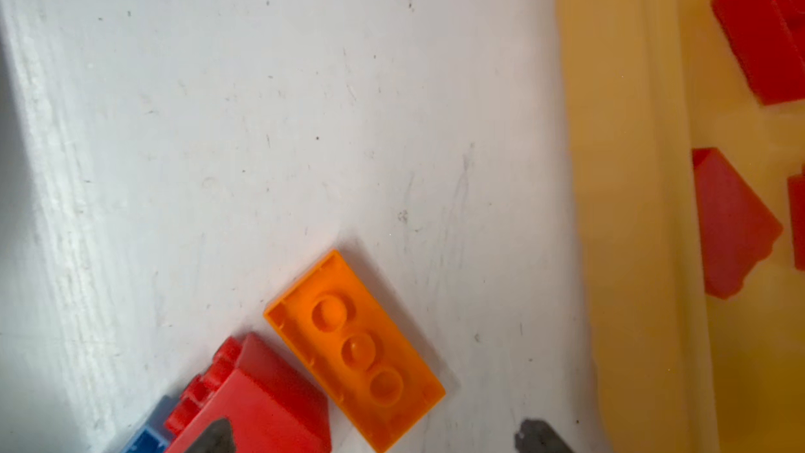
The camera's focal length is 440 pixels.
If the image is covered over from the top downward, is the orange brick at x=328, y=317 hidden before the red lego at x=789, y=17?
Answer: no
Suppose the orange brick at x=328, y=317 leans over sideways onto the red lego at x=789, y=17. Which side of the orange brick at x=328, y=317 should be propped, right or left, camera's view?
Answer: right
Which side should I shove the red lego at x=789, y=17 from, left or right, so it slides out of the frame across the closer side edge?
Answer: left
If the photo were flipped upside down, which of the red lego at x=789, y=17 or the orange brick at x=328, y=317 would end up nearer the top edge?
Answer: the orange brick
